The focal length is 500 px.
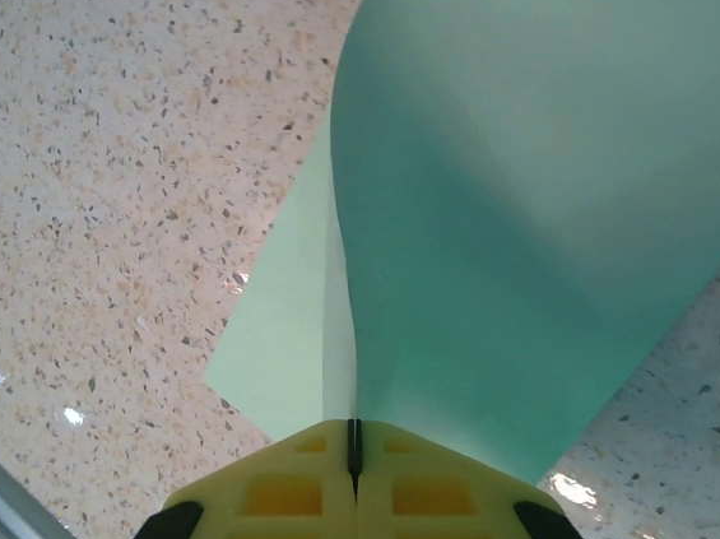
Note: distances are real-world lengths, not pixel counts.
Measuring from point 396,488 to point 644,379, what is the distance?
71 millimetres

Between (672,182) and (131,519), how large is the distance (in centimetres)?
19.6

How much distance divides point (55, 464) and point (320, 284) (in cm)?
13.9

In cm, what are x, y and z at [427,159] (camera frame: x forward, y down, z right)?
(12.2, -2.7, 1.6)

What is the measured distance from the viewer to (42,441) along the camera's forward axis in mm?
192

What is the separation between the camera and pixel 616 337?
0.110 m

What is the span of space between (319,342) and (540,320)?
2.31 inches

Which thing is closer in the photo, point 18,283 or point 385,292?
point 385,292

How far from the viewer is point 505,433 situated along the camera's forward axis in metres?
0.122

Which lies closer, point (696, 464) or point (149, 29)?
point (696, 464)

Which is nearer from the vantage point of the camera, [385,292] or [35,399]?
[385,292]

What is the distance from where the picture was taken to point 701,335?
105 millimetres

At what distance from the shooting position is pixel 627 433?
11.3 cm

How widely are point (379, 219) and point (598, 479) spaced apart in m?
0.080

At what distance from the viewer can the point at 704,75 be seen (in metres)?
0.099

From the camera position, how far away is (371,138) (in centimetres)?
12.7

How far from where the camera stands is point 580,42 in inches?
4.18

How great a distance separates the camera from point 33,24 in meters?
0.167

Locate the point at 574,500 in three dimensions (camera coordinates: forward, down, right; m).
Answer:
(0.119, 0.054, 0.051)

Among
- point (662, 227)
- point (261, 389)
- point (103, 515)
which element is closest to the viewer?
point (662, 227)

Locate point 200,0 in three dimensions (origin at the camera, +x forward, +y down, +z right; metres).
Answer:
(0.141, -0.078, -0.046)

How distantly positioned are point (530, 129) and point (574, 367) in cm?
5.5

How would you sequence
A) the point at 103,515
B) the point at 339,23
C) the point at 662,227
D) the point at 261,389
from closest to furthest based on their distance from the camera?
the point at 662,227, the point at 339,23, the point at 261,389, the point at 103,515
